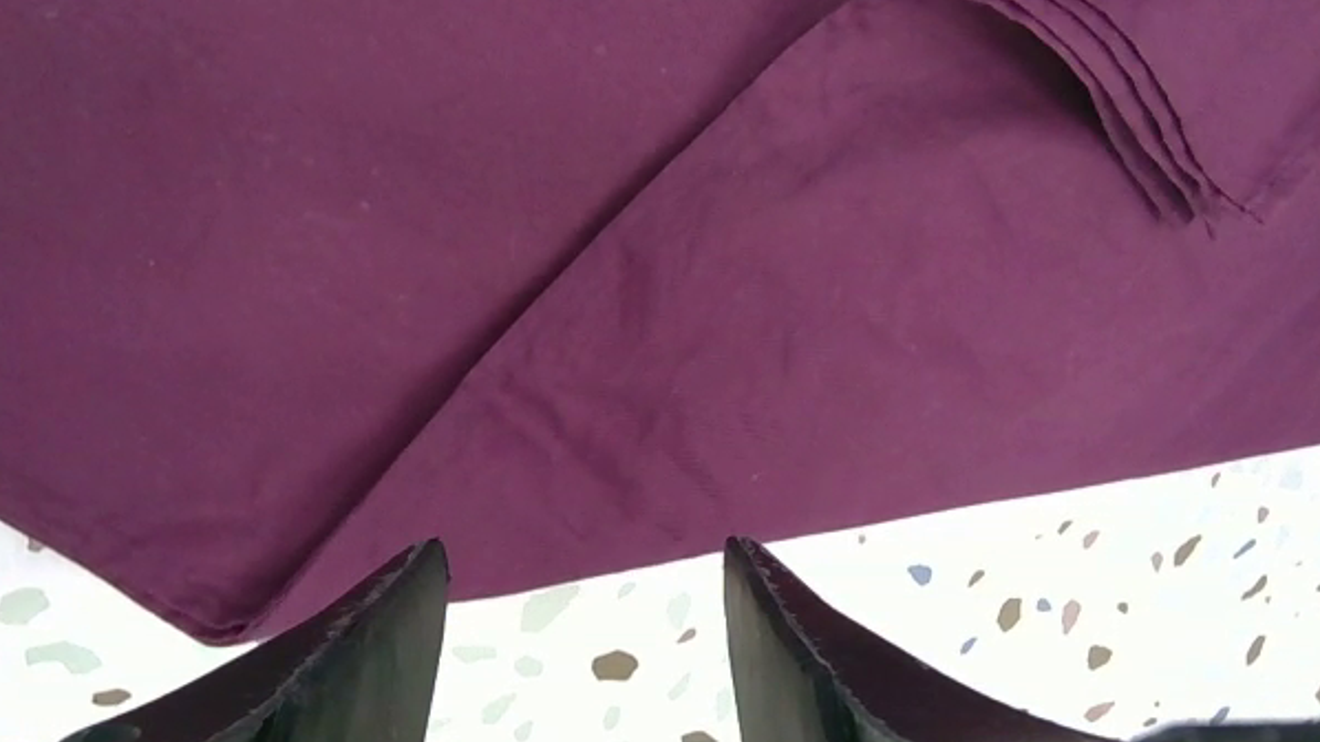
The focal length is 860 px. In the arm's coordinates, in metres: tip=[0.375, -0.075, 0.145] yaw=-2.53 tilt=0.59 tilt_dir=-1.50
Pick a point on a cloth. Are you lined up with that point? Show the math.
Cloth: at (270, 135)
Going straight down, the gripper lands at: (464, 352)
Error right in the image ≈ -0.048 m
Error up in the image ≈ 0.064 m
Image right, in the arm's axes = (cos(yaw), sin(yaw)) = (cos(-2.53), sin(-2.53)) = (-0.819, -0.574)
Image up, in the arm's axes = (-sin(yaw), cos(yaw)) = (0.574, -0.819)
Move = error right * image right + error up * image up = -0.048 * (-0.819, -0.574) + 0.064 * (0.574, -0.819) = (0.076, -0.025) m
New position = tip + move = (0.375, -0.075) + (0.076, -0.025) = (0.451, -0.100) m
Length of the move = sqrt(0.076^2 + (-0.025)^2) = 0.080 m
Lined up (within 0.02 m)? 0.080 >= 0.02, so no
